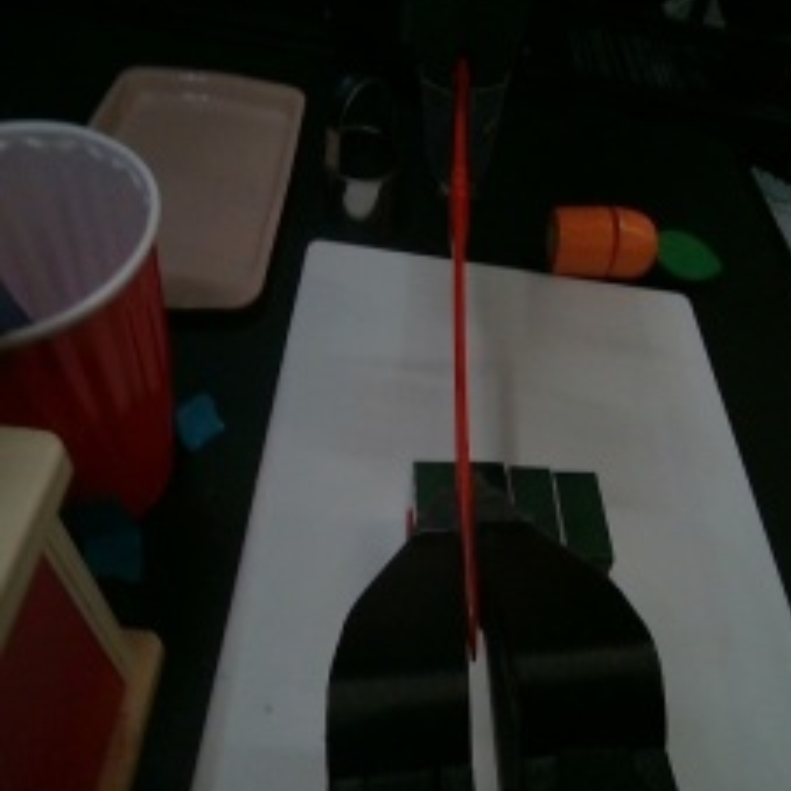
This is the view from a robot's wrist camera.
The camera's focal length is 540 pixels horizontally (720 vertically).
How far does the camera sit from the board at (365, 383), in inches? 12.2
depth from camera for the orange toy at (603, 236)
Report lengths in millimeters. 374
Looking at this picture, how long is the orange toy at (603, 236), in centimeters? 7.7
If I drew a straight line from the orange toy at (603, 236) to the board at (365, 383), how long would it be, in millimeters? 186
